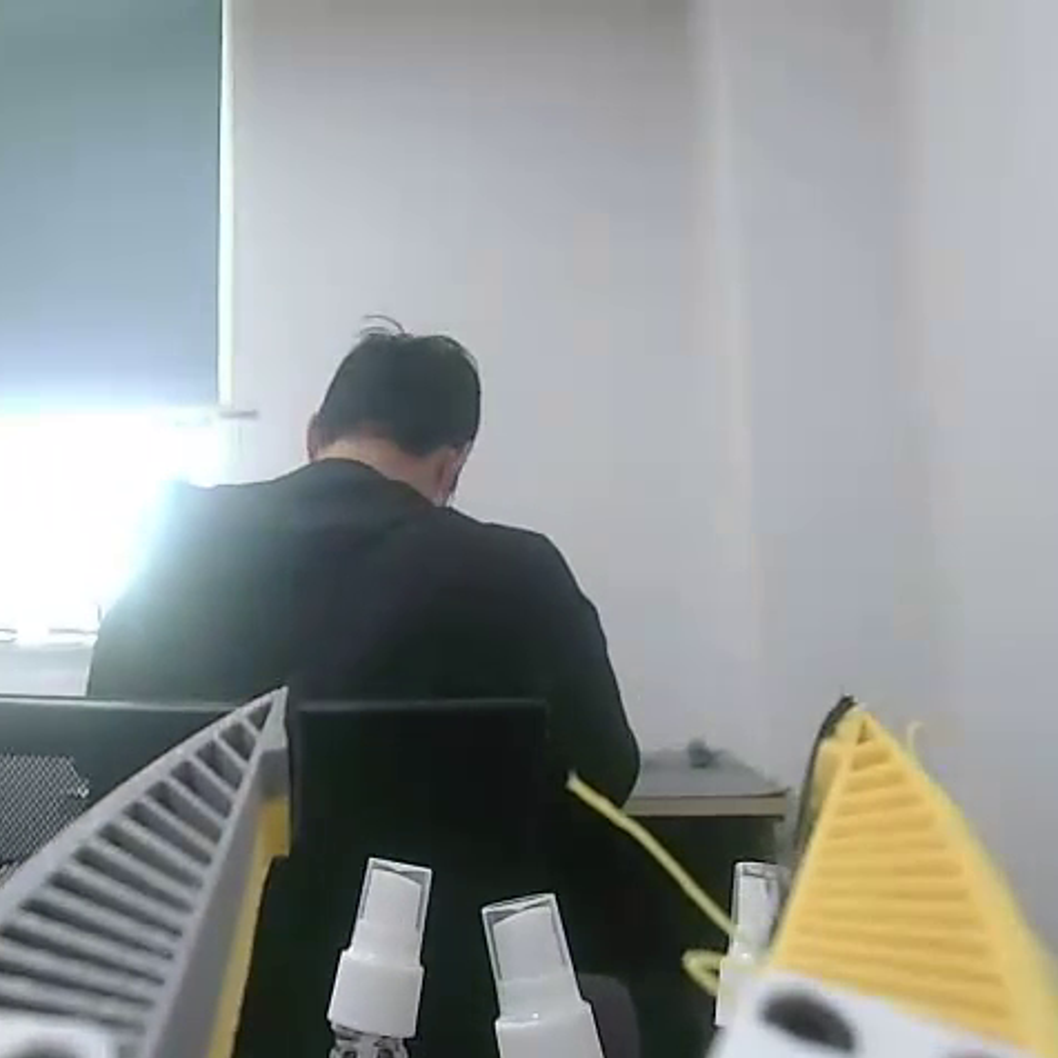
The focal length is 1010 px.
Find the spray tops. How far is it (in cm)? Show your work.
Position in the image: (383, 921)
Opposite edges: (351, 943), (420, 953)
Size in the image = √((420 − 351)² + (953 − 943)²) = 70 px
Actual size ≈ 1.9 cm
Depth = focal length × actual size ÷ size in the image = 1010 × 1.9 ÷ 70 = 27.4 cm
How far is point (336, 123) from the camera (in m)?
2.220
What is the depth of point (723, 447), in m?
1.866
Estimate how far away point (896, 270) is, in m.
1.753
